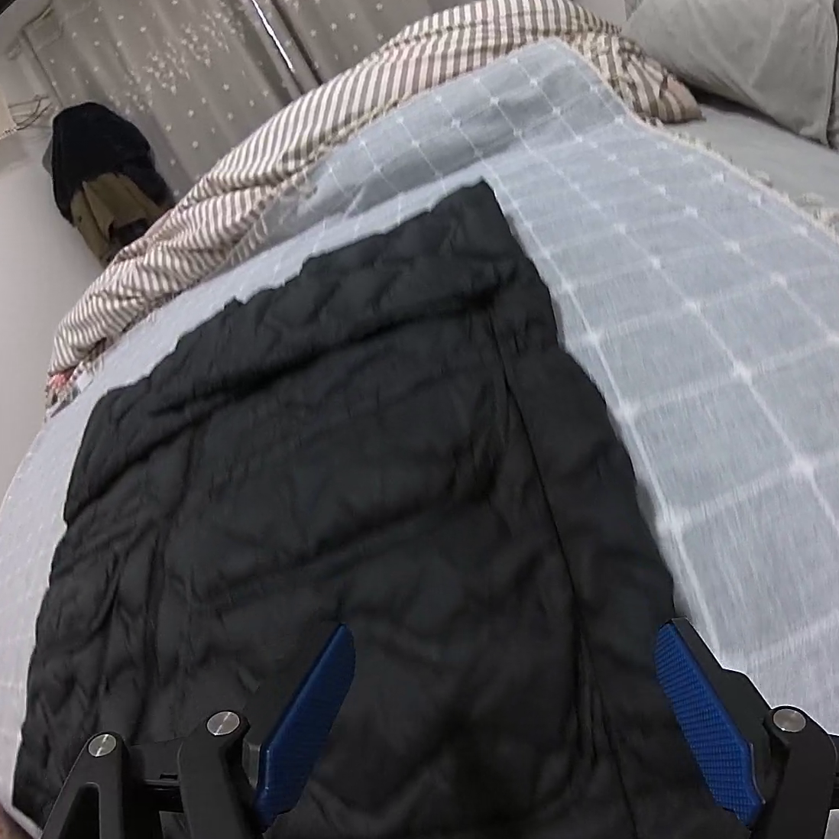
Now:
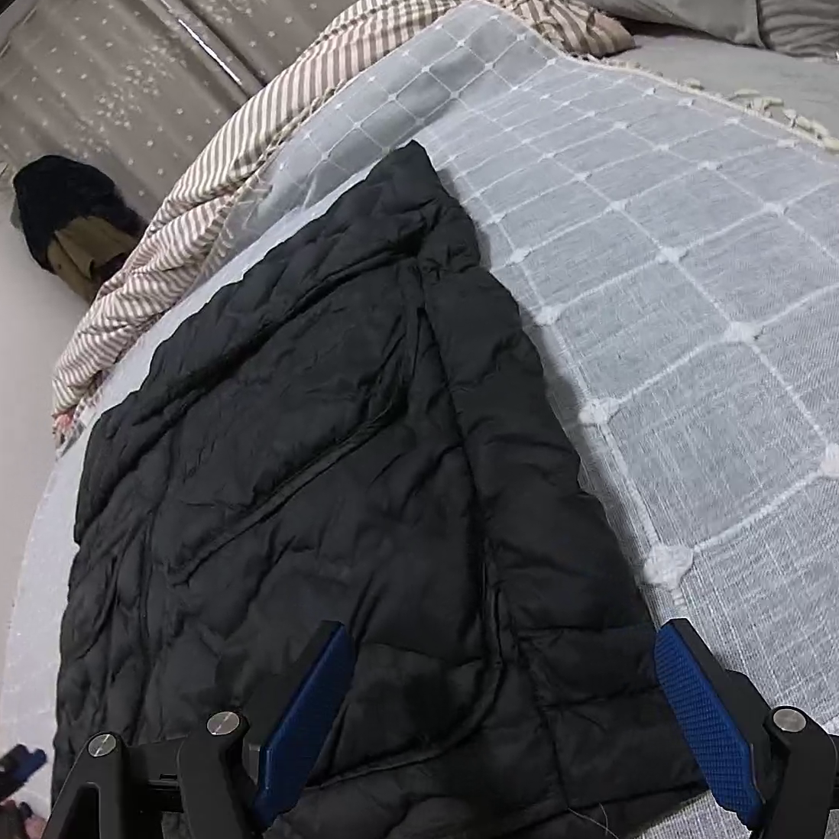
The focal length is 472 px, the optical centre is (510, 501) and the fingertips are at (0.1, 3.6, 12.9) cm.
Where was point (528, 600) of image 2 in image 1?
[621, 700]
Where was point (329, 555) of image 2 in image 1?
[415, 631]
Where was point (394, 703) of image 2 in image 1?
[485, 781]
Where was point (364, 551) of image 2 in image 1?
[460, 635]
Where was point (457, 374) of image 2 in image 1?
[552, 468]
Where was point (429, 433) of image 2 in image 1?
[525, 526]
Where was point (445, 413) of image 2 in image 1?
[541, 508]
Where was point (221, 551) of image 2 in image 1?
[271, 595]
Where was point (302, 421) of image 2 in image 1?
[378, 478]
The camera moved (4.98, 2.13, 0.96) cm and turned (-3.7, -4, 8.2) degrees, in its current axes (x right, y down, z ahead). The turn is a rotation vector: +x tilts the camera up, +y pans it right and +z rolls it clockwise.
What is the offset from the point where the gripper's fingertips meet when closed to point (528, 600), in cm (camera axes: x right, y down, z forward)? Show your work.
In image 1: (621, 700)
Lens distortion: too large to triangulate
Estimated depth ≈ 13.5 cm
Right of the camera = (x − centre x) × depth / focal length = (528 − 510) × 13.5 / 472 = 0.5 cm
Down from the camera = (y − centre y) × depth / focal length = (600 − 501) × 13.5 / 472 = 2.8 cm
Offset = (right, down, depth) − fingertips = (0.5, 2.8, 13.5) − (0.1, 3.6, 12.9) = (0.4, -0.8, 0.6) cm
Between the fingers? maybe
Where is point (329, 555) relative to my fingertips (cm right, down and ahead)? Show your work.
In image 1: (415, 631)
Lens distortion: small
With the camera's turn undone = (415, 631) rotated by (3.7, 4, -8.2) degrees = (467, 607)
Disparity in x = 467 − 329 = 138 px
Pixels from centre = 467 − 510 = -43 px
Depth = (focal length × move right − pixels from centre × move ahead) / disparity = (472 × 4.98 − (-43) × 0.96) / 138 = (2350.56 − (-41.28)) / 138 = 2391.84 / 138 = 17.3 cm
Right of the camera ≈ -7.0 cm
Down from the camera ≈ 2.1 cm
Offset = (right, down, depth) − fingertips = (-7.0, 2.1, 17.3) − (0.1, 3.6, 12.9) = (-7.1, -1.5, 4.4) cm
Between the fingers? no
